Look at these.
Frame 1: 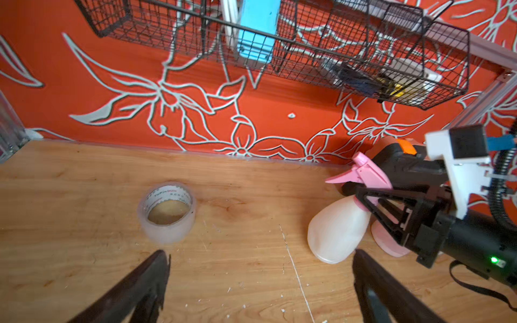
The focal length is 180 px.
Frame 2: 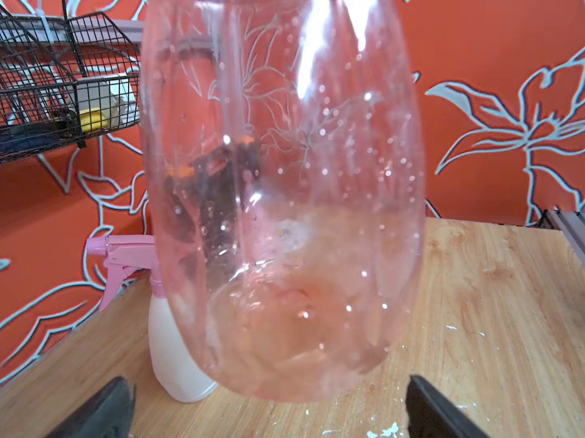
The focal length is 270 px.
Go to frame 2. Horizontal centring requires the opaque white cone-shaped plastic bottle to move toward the right.
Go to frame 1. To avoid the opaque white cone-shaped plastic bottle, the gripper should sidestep left.
